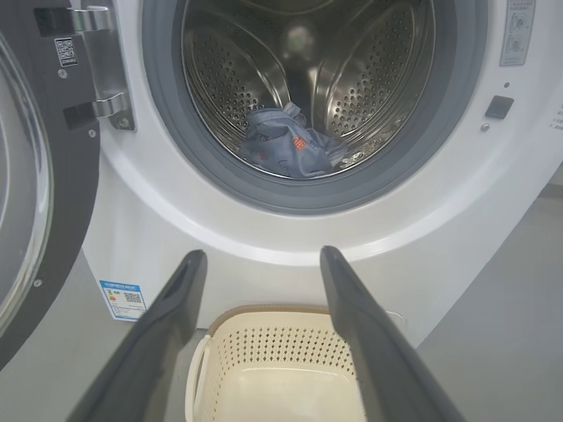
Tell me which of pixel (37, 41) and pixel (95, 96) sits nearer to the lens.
Pixel (37, 41)
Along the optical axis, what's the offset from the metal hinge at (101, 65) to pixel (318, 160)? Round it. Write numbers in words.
Seventeen centimetres
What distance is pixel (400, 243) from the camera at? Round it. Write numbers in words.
Thirty-nine centimetres
